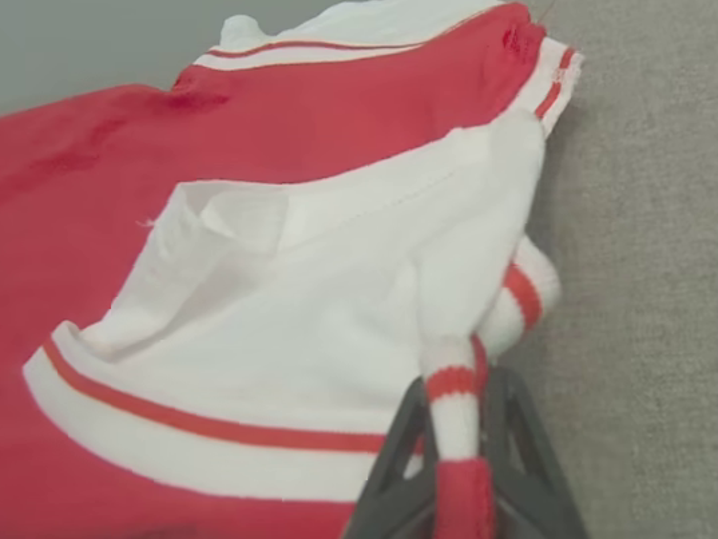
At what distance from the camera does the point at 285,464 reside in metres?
0.13

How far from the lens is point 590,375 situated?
0.483ft

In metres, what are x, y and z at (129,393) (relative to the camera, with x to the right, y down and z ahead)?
(-0.054, 0.030, 0.162)

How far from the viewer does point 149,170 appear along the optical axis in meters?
0.28

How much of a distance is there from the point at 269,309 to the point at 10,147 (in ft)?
0.74

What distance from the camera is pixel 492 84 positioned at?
8.68 inches

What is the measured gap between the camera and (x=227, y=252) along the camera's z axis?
182 mm

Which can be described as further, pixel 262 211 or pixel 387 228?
pixel 262 211

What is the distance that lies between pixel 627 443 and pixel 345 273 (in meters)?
0.08

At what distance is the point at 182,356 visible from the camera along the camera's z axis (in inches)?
6.68

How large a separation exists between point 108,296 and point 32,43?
0.76 metres

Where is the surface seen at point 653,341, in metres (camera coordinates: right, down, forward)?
(0.069, 0.017, 0.147)

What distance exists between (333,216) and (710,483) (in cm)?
12.0

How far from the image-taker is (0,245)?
0.893 feet

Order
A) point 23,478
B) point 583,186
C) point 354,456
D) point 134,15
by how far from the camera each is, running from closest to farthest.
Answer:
point 354,456
point 23,478
point 583,186
point 134,15

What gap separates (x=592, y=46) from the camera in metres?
0.26

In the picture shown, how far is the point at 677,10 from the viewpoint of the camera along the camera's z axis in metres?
0.26

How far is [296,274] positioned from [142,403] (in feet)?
0.16

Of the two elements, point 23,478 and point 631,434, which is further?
point 23,478

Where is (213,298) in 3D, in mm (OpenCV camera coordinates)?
(-38, 8, 179)

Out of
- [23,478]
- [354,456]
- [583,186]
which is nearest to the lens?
[354,456]

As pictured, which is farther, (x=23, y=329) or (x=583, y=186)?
(x=23, y=329)

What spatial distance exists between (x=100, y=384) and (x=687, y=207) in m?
0.16
